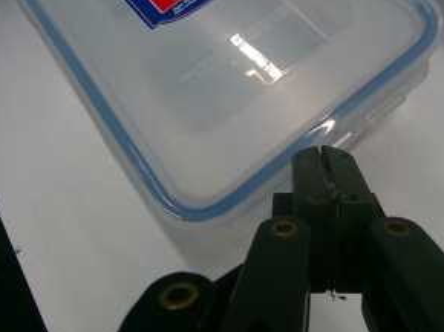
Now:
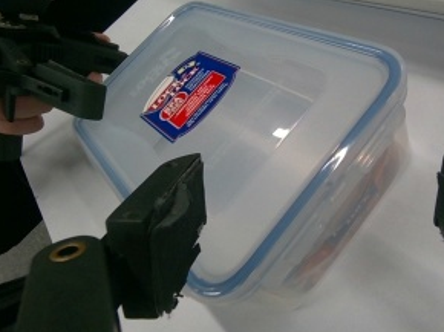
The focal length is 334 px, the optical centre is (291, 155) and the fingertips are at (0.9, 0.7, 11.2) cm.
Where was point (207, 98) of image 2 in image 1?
out of view
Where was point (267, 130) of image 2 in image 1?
[267, 57]
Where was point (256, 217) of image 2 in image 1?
[243, 151]
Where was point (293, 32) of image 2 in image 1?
out of view
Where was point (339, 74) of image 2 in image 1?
[367, 11]
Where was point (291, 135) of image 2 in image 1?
[294, 72]
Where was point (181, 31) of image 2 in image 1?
out of view
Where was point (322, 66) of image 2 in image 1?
out of view
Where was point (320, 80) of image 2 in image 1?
[344, 12]
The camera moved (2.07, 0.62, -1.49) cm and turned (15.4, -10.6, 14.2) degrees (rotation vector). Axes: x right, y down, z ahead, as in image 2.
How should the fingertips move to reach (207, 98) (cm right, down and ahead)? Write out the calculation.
Same point in image 1: out of view, so can't triangulate
Depth ≈ 16.3 cm
Right of the camera = (x − centre x) × depth / focal length = (207 − 291) × 16.3 / 334 = -4.1 cm
Down from the camera = (y − centre y) × depth / focal length = (98 − 155) × 16.3 / 334 = -2.8 cm
From the fingertips = (right, down, depth) − fingertips = (-4.1, -2.8, 16.3) − (0.9, 0.7, 11.2) = (-5.0, -3.5, 5.1) cm
Between the fingers? no
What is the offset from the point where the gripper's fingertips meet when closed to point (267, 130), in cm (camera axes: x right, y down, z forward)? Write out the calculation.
Same point in image 1: (267, 57)
Lens distortion: small
Without the rotation = (267, 57) rotated by (-15.4, 10.6, -14.2) degrees = (317, 150)
Shift in x = 317 − 267 = 50 px
Pixels from centre = 317 − 291 = 26 px
Depth = (focal length × move right − pixels from centre × move ahead) / shift = (334 × 2.07 − 26 × (-1.49)) / 50 = (691.38 − (-38.74)) / 50 = 730.12 / 50 = 14.6 cm
Right of the camera = (x − centre x) × depth / focal length = (267 − 291) × 14.6 / 334 = -1.0 cm
Down from the camera = (y − centre y) × depth / focal length = (130 − 155) × 14.6 / 334 = -1.1 cm
From the fingertips = (right, down, depth) − fingertips = (-1.0, -1.1, 14.6) − (0.9, 0.7, 11.2) = (-1.9, -1.8, 3.4) cm
Between the fingers? no
